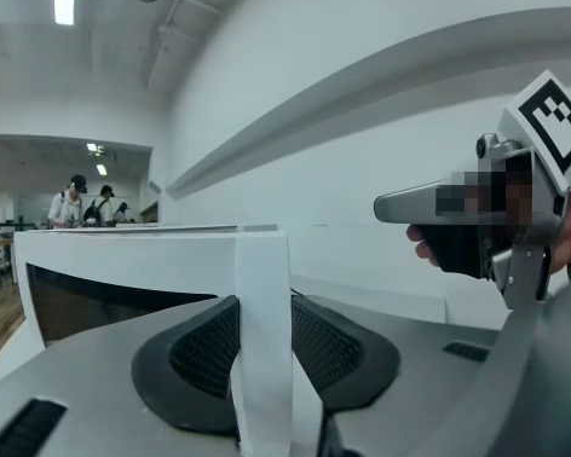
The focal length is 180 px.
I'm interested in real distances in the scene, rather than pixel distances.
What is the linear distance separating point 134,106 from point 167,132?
62.9cm

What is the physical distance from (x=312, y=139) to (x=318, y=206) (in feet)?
0.96

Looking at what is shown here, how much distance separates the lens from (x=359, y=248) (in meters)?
0.65

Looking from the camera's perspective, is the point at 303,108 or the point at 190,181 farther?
the point at 190,181

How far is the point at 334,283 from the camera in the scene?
728 mm

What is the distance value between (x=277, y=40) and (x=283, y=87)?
316 mm

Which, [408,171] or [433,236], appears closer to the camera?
[433,236]

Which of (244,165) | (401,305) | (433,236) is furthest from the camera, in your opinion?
(244,165)

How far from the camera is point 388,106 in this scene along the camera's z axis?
51.3cm

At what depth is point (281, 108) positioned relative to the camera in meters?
0.66

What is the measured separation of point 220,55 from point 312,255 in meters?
1.56

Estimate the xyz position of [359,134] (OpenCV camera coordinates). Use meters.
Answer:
(0.280, -0.336, 0.601)

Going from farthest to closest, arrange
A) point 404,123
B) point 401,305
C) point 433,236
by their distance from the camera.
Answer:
1. point 401,305
2. point 404,123
3. point 433,236

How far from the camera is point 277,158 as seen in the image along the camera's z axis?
2.918ft

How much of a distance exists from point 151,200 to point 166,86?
235.4 centimetres

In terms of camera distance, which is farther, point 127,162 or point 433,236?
point 127,162

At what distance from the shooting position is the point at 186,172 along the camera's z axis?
1453 mm

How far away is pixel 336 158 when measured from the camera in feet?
2.22

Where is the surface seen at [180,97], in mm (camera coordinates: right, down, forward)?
(-1247, -1583, 1654)

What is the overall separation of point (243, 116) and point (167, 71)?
215.4 centimetres

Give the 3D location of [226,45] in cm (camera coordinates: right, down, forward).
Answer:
(-40.1, -135.1, 91.4)

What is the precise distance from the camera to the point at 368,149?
1.935ft

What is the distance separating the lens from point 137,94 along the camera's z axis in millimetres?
1688
